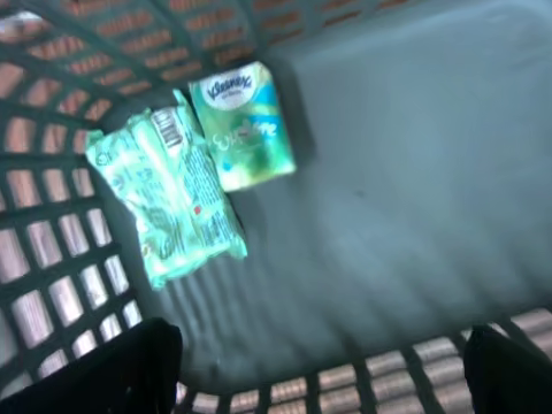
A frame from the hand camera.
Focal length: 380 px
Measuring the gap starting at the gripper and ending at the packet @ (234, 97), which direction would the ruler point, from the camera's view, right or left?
Left
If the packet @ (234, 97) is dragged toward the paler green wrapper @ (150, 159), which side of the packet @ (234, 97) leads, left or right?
Left
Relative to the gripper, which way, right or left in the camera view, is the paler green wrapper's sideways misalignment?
Left
